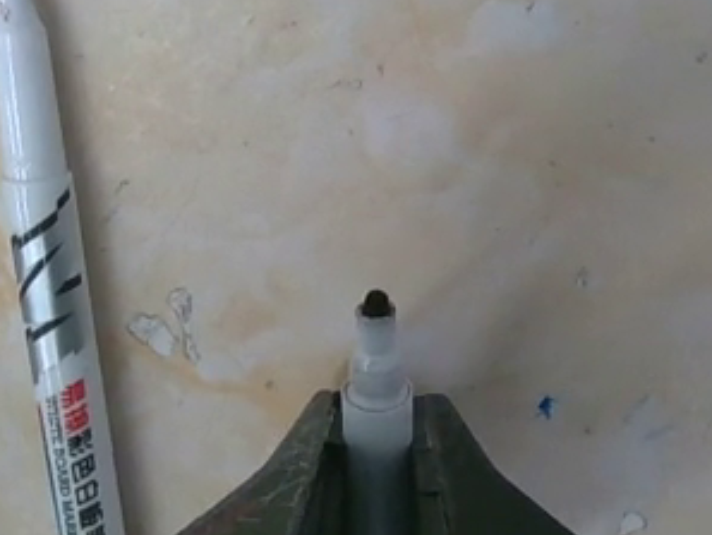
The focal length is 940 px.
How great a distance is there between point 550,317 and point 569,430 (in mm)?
20

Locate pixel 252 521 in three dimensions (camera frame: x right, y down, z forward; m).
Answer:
(-0.010, 0.025, 0.092)

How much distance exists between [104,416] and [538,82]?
3.37 inches

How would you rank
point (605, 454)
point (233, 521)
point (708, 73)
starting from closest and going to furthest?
point (233, 521), point (708, 73), point (605, 454)

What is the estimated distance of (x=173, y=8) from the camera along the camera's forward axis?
5.34 inches

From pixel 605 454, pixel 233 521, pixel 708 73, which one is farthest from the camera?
pixel 605 454

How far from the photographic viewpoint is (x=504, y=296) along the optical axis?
0.471ft

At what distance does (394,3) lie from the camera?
13.2 centimetres

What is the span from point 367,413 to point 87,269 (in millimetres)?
54

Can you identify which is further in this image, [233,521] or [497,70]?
[497,70]

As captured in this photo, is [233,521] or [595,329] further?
[595,329]

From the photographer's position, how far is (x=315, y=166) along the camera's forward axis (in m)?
0.141

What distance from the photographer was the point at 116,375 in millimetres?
156

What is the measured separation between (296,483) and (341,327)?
4.9 centimetres

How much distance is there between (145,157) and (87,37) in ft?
0.062

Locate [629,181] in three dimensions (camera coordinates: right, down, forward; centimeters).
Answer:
(4.0, -1.3, 13.5)

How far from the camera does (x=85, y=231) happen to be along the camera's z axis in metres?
0.149

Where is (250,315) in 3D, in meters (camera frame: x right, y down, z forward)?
(-0.016, 0.008, 0.150)

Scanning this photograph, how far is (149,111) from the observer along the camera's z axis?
0.463 ft

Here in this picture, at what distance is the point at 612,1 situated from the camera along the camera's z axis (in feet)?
0.419

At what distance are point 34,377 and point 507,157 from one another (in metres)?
0.080

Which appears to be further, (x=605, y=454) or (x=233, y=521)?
(x=605, y=454)

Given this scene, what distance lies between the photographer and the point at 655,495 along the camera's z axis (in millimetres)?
151
